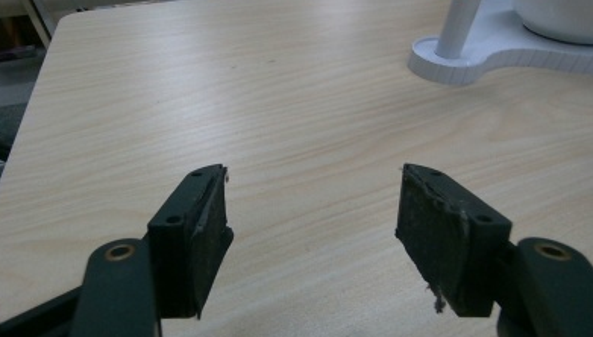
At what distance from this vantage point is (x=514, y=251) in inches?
2.61

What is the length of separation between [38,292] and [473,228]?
0.159 meters

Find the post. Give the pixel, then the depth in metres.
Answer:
[460, 20], 0.246 metres

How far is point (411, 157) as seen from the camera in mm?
196

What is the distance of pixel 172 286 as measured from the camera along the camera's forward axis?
2.75 inches

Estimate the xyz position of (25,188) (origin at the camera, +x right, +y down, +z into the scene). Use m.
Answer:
(-0.145, 0.011, 0.170)

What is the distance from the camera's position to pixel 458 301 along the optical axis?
7.3 centimetres

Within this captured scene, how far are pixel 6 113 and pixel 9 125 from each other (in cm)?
9.4

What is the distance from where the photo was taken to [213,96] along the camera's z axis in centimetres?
23.9

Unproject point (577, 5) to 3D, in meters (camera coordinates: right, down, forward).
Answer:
(0.213, -0.124, 0.254)

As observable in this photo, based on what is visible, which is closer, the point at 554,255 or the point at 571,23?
the point at 554,255

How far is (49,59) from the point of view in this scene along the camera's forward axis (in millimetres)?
277

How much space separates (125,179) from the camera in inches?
6.96

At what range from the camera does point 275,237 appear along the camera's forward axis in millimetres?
153

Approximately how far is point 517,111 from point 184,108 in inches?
9.20

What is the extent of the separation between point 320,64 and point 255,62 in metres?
0.055

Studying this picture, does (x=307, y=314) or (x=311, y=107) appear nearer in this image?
(x=307, y=314)

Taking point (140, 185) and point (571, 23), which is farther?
point (571, 23)
